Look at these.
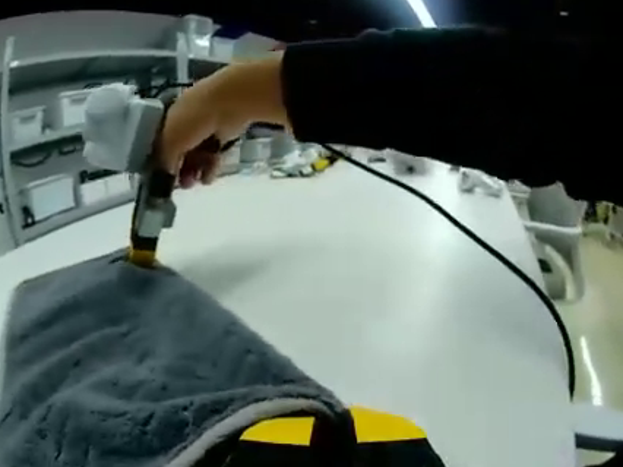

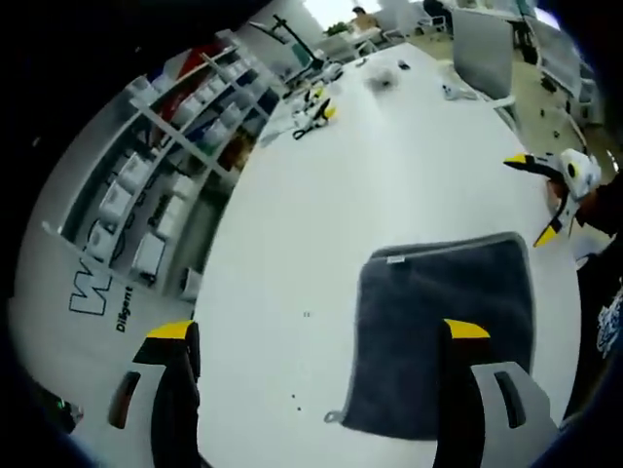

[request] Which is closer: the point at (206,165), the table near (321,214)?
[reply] the table near (321,214)
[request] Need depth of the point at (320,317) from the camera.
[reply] approximately 41.6 centimetres
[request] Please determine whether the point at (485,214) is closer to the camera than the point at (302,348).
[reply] yep
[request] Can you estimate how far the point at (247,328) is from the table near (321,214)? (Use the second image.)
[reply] approximately 38.4 centimetres
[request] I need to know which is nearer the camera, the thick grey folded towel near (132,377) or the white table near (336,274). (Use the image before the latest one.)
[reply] the thick grey folded towel
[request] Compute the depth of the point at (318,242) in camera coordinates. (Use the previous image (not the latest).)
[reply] approximately 38.3 centimetres
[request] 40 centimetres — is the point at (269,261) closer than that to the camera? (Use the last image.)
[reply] nope
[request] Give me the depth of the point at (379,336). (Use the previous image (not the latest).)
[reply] approximately 19.1 centimetres
